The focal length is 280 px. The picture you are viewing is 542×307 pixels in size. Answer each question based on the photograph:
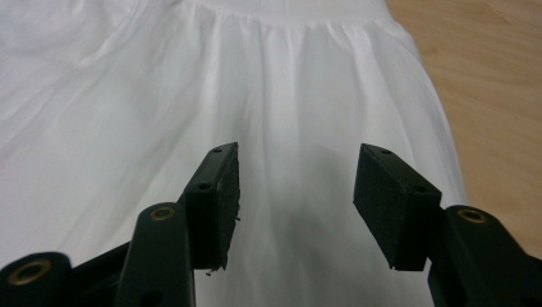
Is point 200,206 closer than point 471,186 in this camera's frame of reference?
Yes

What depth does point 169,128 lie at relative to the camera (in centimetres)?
17.1

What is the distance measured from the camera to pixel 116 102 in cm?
17.8

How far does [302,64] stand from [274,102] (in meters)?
0.040

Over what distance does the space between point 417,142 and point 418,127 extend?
0.039 ft

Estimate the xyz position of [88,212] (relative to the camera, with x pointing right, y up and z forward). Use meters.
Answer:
(-0.096, -0.032, 0.146)

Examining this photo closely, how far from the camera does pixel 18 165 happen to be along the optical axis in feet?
0.516

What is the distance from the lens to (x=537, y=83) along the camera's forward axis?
0.197 m

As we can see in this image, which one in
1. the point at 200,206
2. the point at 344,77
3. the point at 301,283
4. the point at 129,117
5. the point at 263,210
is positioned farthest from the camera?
the point at 344,77

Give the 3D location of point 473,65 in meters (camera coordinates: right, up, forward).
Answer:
(0.150, 0.064, 0.203)

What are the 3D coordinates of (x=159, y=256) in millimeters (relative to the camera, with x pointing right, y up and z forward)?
(-22, -20, 54)

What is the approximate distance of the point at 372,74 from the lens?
0.641 ft

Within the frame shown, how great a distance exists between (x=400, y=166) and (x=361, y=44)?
6.27 inches

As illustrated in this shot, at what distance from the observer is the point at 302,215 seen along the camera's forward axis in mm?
142

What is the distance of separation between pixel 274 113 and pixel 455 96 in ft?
0.414

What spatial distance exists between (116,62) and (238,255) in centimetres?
15.8

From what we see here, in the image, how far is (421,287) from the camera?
0.120 m

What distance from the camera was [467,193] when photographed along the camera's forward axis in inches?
6.23

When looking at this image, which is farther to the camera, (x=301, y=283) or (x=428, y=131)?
(x=428, y=131)

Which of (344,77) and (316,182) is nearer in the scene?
(316,182)

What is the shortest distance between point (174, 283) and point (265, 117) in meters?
0.136

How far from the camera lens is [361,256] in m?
0.129

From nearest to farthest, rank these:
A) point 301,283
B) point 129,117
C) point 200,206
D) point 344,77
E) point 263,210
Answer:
1. point 200,206
2. point 301,283
3. point 263,210
4. point 129,117
5. point 344,77
